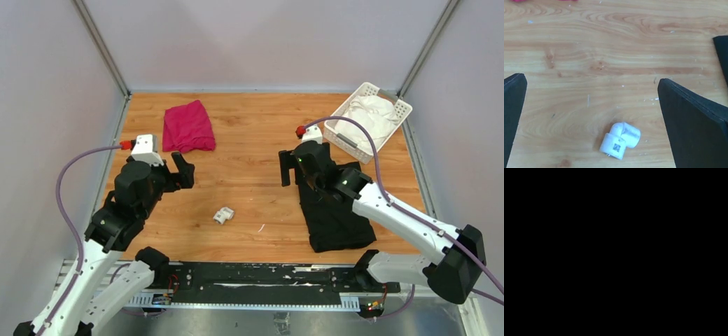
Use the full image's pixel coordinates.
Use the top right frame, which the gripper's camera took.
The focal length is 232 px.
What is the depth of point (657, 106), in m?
0.426
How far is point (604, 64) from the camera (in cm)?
42.7
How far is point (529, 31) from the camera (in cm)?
41.2
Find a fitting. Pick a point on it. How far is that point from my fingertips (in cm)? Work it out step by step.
Where the fingertips would meet: at (591, 83), depth ≈ 14.9 cm
Fitting: at (620, 139), depth ≈ 35.3 cm
Forward = object depth - fingertip depth = 35.3 - 14.9 = 20.4 cm
Right of the fingertips ≈ 4.3 cm
Down from the fingertips ≈ 11.2 cm
Straight-line distance = sqrt(forward^2 + right^2 + down^2) = sqrt(20.4^2 + 4.3^2 + 11.2^2) = 23.7 cm
